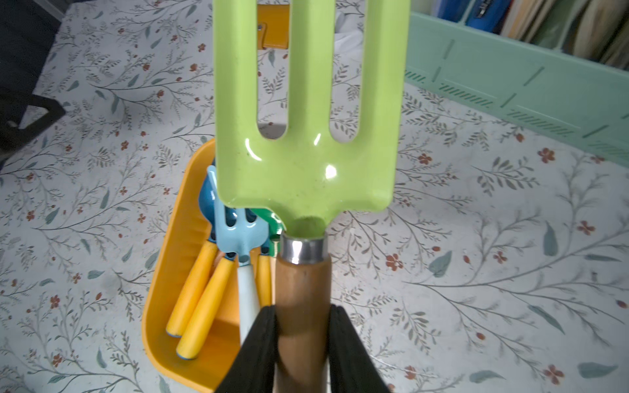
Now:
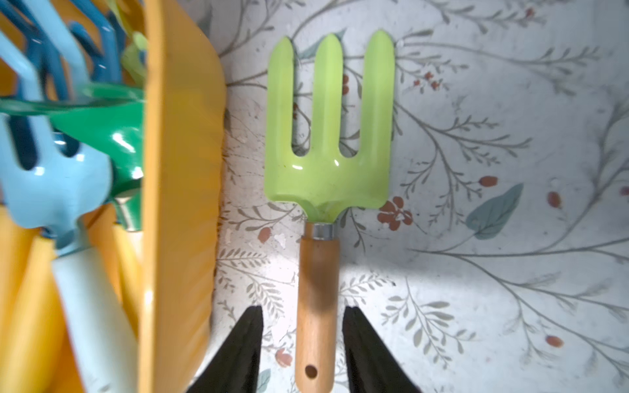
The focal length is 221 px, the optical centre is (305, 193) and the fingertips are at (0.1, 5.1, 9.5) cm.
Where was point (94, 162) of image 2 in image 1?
[260, 225]
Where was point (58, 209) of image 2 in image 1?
[239, 245]
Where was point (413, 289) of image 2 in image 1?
[406, 304]
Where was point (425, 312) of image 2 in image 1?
[413, 318]
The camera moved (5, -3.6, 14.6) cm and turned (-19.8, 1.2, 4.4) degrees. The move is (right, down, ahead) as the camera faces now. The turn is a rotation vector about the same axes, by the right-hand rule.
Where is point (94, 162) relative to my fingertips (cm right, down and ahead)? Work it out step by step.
In image 1: (260, 225)
Lens distortion: small
Corrected for the turn = (260, 225) rotated by (19.8, -1.2, -4.4) degrees = (254, 151)
Disparity in x = 254 − 94 = 160 px
Pixels from centre = 254 − 305 = -51 px
Depth = (focal length × move right − pixels from centre × move ahead) ÷ disparity = (221 × 5 − (-51) × 14.6) ÷ 160 = (1105 − (-744.6)) ÷ 160 = 1849.6 ÷ 160 = 11.6 cm
Right of the camera = (x − centre x) × depth ÷ focal length = (94 − 305) × 11.6 ÷ 221 = -11.1 cm
Down from the camera = (y − centre y) × depth ÷ focal length = (162 − 193) × 11.6 ÷ 221 = -1.6 cm
From the fingertips = (right, down, depth) − fingertips = (-11.1, -1.6, 11.6) − (0.1, 5.1, 9.5) = (-11.2, -6.7, 2.1) cm
Between the fingers? no
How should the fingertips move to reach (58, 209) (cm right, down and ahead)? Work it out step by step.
In image 1: (239, 245)
Lens distortion: small
Corrected for the turn = (239, 245) rotated by (19.8, -1.2, -4.4) degrees = (237, 173)
Disparity in x = 237 − 58 = 179 px
Pixels from centre = 237 − 305 = -68 px
Depth = (focal length × move right − pixels from centre × move ahead) ÷ disparity = (221 × 5 − (-68) × 14.6) ÷ 179 = (1105 − (-992.8)) ÷ 179 = 2097.8 ÷ 179 = 11.7 cm
Right of the camera = (x − centre x) × depth ÷ focal length = (58 − 305) × 11.7 ÷ 221 = -13.1 cm
Down from the camera = (y − centre y) × depth ÷ focal length = (209 − 193) × 11.7 ÷ 221 = 0.8 cm
From the fingertips = (right, down, depth) − fingertips = (-13.1, 0.8, 11.7) − (0.1, 5.1, 9.5) = (-13.2, -4.3, 2.2) cm
Between the fingers? no
